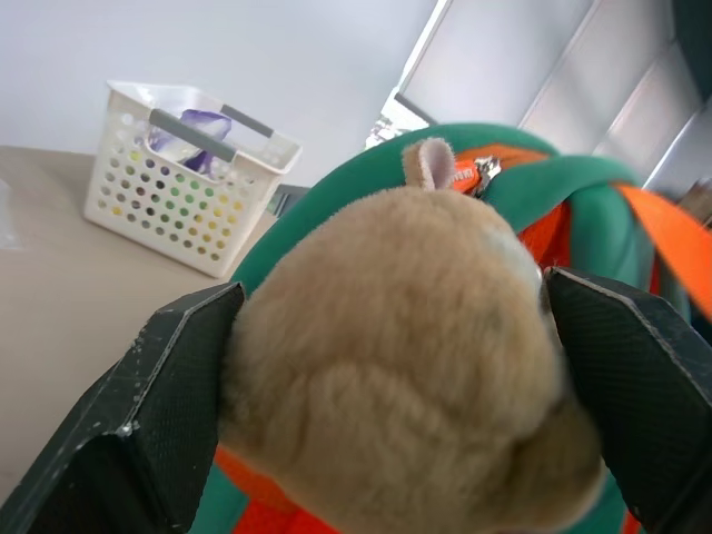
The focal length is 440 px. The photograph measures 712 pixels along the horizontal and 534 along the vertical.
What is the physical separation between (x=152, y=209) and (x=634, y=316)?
496 millimetres

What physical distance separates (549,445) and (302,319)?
48mm

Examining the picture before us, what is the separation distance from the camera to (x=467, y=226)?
0.083 meters

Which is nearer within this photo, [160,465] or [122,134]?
[160,465]

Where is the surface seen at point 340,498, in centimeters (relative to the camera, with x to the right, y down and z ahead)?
(-0.3, 4.2, 8.0)

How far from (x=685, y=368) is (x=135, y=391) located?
0.252 ft

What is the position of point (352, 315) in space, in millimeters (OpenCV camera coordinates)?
(-1, 8, 77)

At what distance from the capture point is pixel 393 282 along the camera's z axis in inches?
3.02

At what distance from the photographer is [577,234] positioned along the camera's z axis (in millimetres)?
124

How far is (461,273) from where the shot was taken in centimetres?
7.6

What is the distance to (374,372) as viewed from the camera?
0.243 ft

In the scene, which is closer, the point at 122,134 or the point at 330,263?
the point at 330,263

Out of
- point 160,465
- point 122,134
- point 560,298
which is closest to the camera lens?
point 160,465

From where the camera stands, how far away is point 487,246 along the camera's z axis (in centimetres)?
8.1

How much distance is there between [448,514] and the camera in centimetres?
7.3

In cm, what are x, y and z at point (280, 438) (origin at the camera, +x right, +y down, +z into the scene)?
(-1.4, 3.2, 8.2)

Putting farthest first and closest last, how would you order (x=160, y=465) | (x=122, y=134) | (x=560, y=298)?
(x=122, y=134) → (x=560, y=298) → (x=160, y=465)

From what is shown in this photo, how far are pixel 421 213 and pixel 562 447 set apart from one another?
0.048 metres

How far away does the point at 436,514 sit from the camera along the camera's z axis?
7.3 centimetres

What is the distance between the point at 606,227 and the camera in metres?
0.123

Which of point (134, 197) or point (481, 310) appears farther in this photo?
point (134, 197)

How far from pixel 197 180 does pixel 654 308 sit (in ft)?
1.478

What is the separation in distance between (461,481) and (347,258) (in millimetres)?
43
